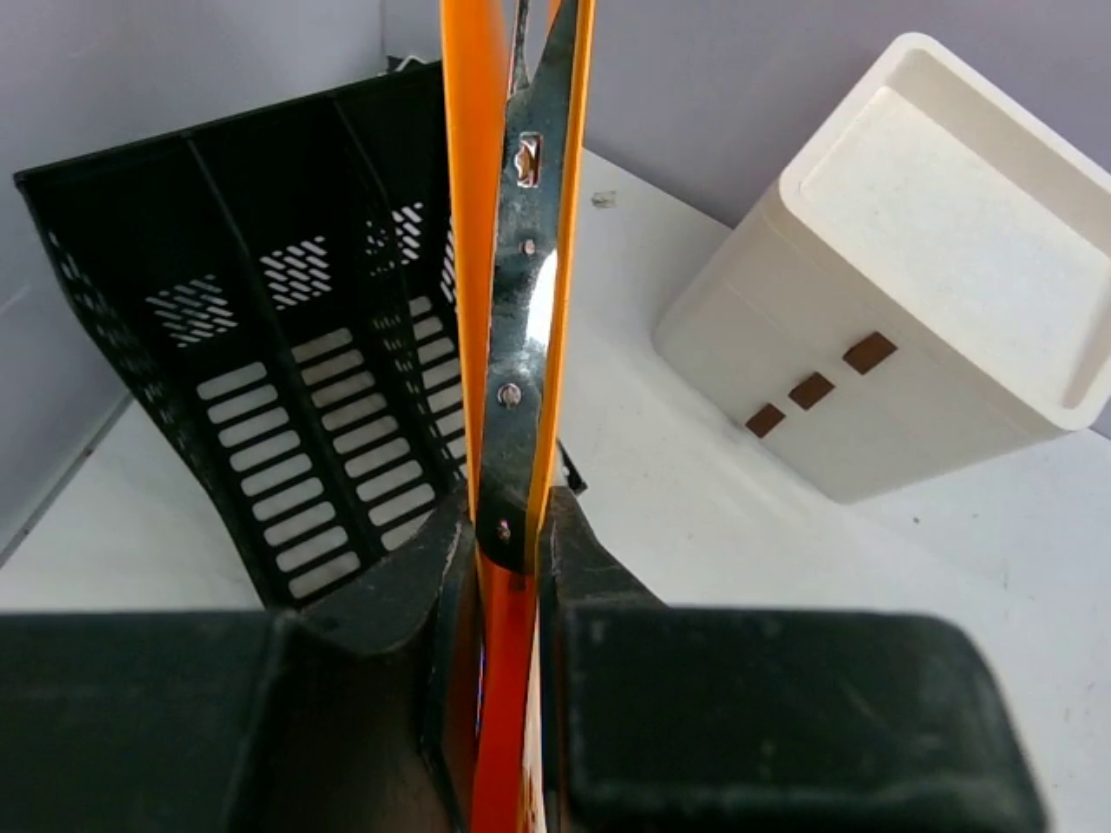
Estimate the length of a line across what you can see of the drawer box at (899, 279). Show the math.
Actual size ≈ 26.5 cm
Edges: (778, 178), (1079, 430)
Apparent size = sqrt((1079 - 778)^2 + (430 - 178)^2) = 393 px
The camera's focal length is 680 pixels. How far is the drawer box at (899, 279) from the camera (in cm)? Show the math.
Depth = focal length * actual size / apparent size = 680 * 26.5 / 393 = 45.9 cm
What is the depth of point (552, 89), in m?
0.113
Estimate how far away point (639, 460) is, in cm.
65.5
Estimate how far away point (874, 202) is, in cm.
49.2
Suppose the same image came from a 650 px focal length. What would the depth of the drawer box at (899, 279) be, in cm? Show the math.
Depth = focal length * actual size / apparent size = 650 * 26.5 / 393 = 43.8 cm
